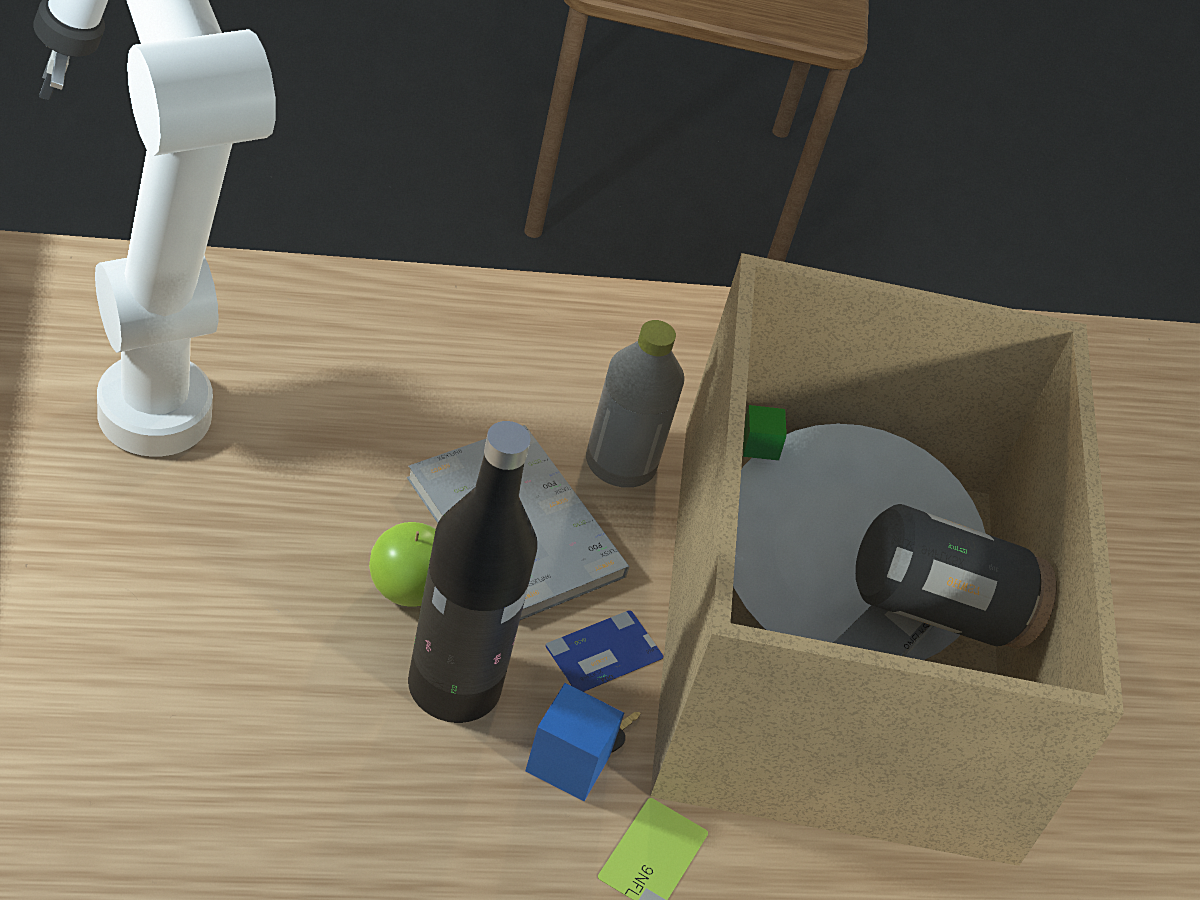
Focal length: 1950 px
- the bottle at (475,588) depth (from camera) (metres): 1.4
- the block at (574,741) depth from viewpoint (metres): 1.5
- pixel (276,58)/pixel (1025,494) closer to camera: pixel (1025,494)
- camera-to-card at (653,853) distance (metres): 1.5
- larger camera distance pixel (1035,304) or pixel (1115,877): pixel (1035,304)
